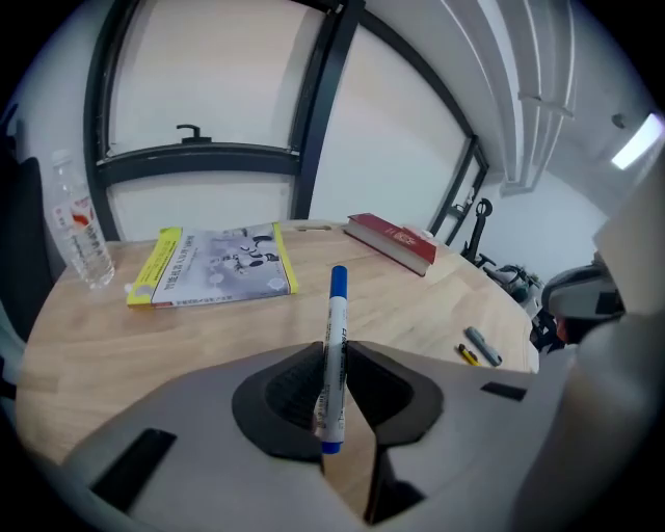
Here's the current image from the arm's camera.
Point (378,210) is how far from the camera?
Approximately 110.8cm.

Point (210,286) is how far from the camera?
Approximately 19.2cm.

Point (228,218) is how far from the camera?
Approximately 65.0cm.

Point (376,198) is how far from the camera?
Approximately 103.2cm.

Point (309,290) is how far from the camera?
Approximately 26.0cm.

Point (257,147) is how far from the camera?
Approximately 51.2cm.

